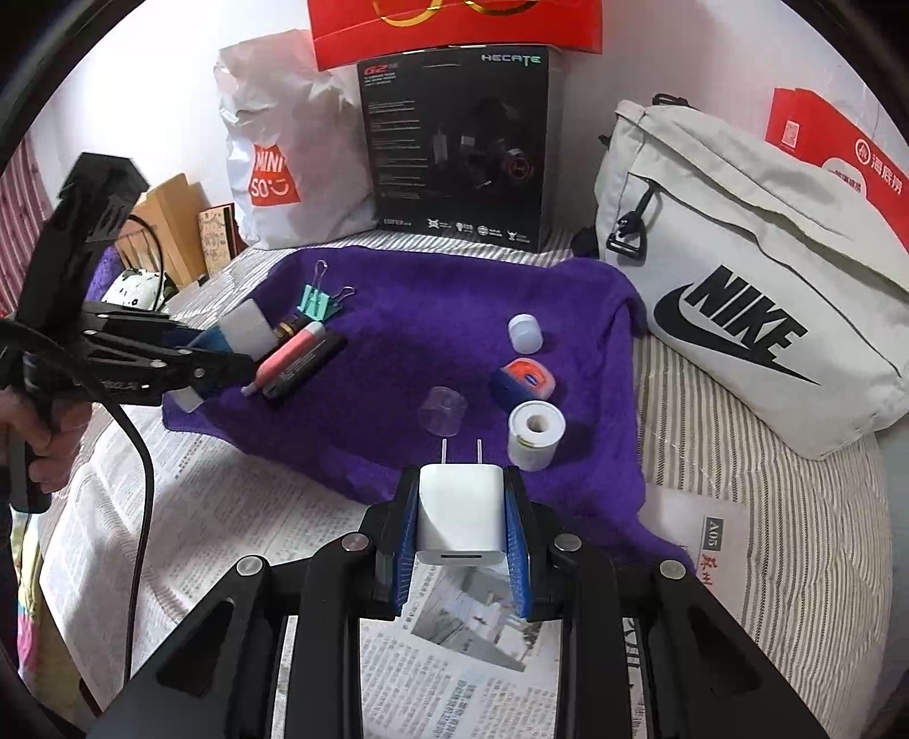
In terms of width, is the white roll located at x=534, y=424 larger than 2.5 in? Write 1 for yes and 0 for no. 0
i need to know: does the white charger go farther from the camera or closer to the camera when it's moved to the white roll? Farther.
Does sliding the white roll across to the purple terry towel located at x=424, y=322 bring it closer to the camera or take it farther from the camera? Farther.
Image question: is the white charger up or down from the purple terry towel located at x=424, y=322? Down.
